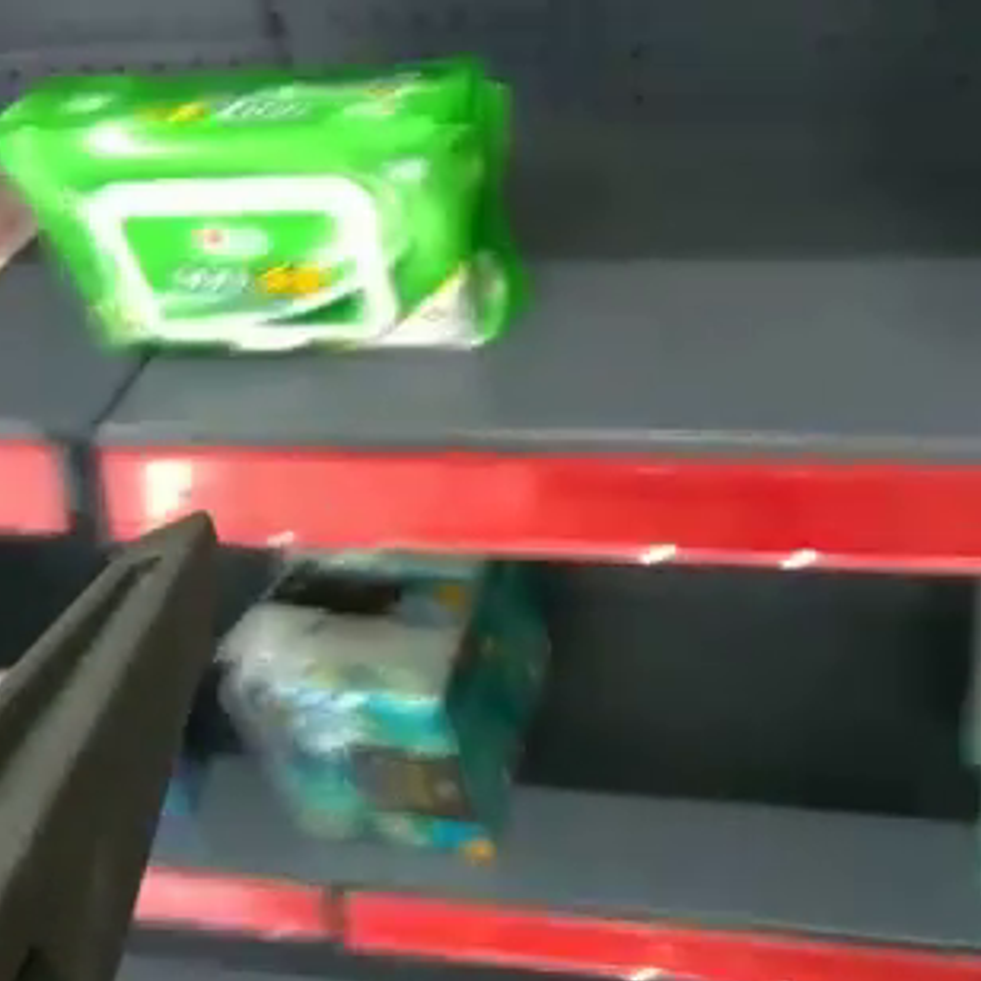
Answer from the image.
Question: 10 inches wide hole, the green wipes pack pass or not
Answer: yes

Question: Roughly how long would you say the green wipes pack is? A rough figure will do. Say it as you would aloud.
Answer: seven inches

